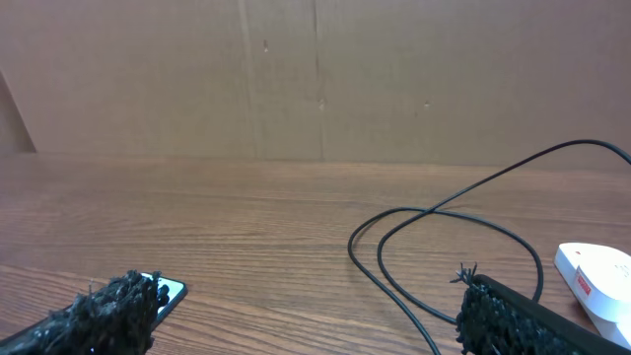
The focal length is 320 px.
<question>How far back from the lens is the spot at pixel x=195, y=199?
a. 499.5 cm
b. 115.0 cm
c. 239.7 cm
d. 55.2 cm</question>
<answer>d. 55.2 cm</answer>
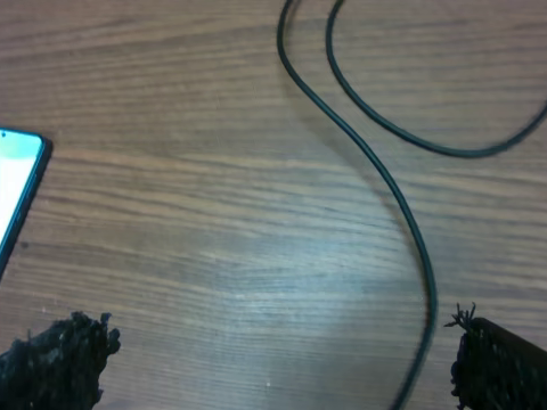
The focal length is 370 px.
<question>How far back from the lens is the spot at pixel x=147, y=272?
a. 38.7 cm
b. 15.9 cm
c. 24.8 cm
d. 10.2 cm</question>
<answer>c. 24.8 cm</answer>
